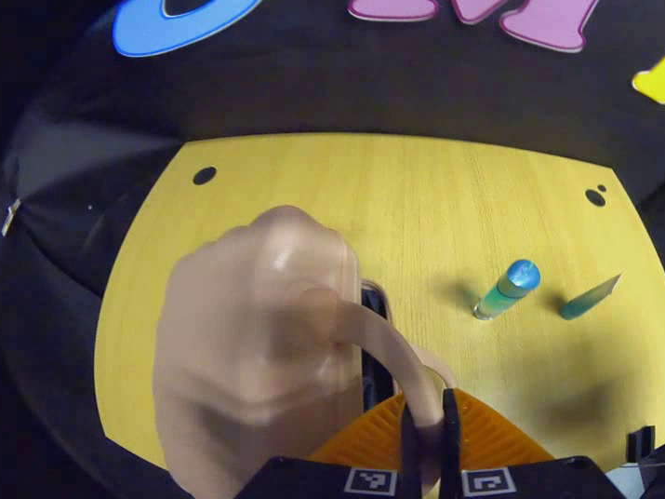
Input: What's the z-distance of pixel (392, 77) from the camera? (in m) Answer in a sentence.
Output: Looking through the camera, pixel (392, 77) is about 0.407 metres away.
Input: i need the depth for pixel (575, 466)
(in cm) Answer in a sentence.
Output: Pixel (575, 466) sits 4.1 centimetres from the camera.
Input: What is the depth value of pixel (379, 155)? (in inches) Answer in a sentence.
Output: The distance between the lens and pixel (379, 155) is 22.3 inches.
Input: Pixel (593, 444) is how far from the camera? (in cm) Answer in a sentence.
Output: Along the camera's viewing axis, pixel (593, 444) is 21.9 centimetres out.
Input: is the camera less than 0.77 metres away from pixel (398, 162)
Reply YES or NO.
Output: YES.
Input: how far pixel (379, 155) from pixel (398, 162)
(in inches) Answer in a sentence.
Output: The distance separating pixel (379, 155) and pixel (398, 162) is roughly 1.6 inches.
